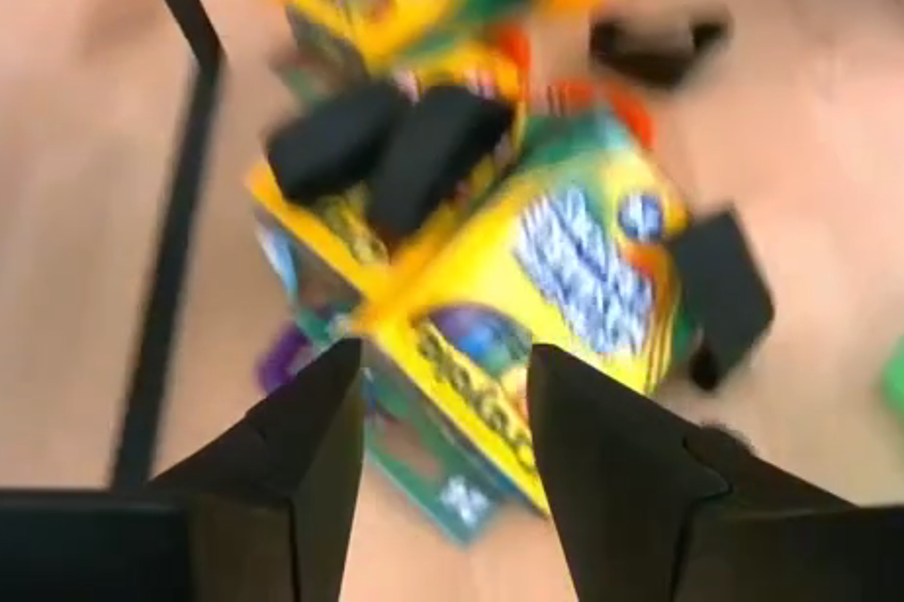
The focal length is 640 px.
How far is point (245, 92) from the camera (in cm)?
28.9
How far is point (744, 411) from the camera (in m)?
0.19
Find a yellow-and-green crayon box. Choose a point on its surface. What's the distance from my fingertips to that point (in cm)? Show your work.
Where the fingertips would meet: at (439, 366), depth ≈ 11.0 cm
Yellow-and-green crayon box: at (552, 272), depth ≈ 16.8 cm
Forward = object depth - fingertip depth = 16.8 - 11.0 = 5.8 cm
Right of the fingertips ≈ 3.5 cm
Down from the fingertips ≈ -1.5 cm
Straight-line distance = √(forward² + right² + down²) = √(5.8² + 3.5² + (-1.5)²) = 6.9 cm
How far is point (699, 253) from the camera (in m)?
0.18
